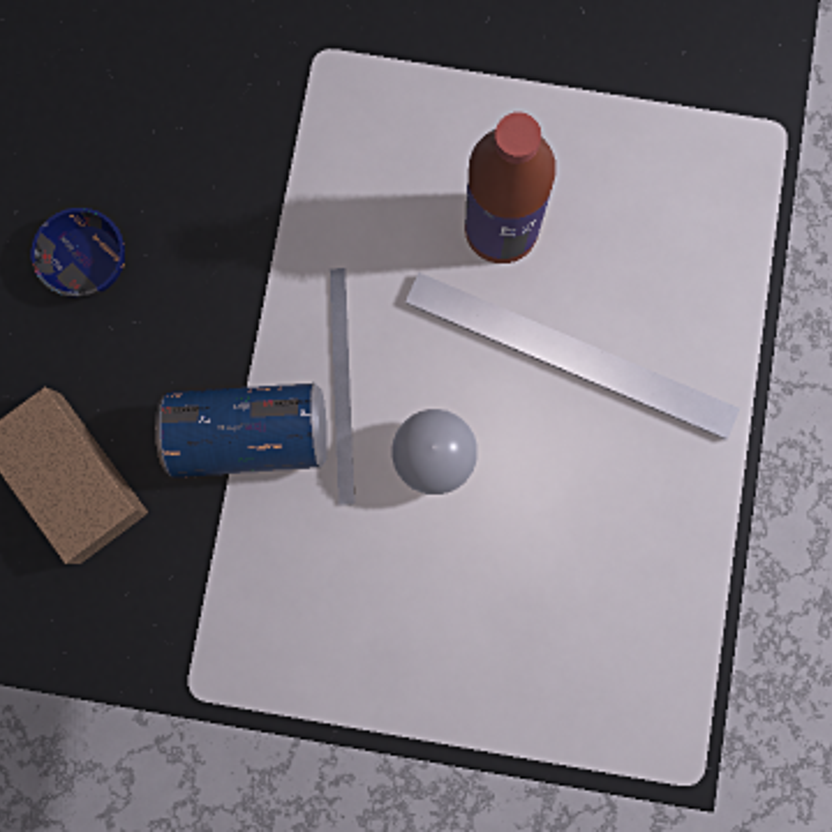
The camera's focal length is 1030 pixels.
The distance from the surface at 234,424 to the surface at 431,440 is 0.147 m.
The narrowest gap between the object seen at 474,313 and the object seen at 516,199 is 0.034 m.
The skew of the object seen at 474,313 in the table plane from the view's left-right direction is 24 degrees.
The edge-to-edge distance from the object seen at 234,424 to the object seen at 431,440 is 0.052 m.
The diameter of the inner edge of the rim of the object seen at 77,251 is 0.068 m.
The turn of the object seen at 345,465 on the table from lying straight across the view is 87 degrees.
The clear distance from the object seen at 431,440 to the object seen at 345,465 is 0.040 m.
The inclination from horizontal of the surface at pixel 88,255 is 0 degrees.
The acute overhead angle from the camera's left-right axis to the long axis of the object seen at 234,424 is 4 degrees.
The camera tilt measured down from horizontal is 82 degrees.
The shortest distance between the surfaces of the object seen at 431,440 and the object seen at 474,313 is 0.075 m.
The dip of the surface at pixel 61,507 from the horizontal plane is 0 degrees.
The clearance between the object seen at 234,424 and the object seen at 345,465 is 0.007 m.
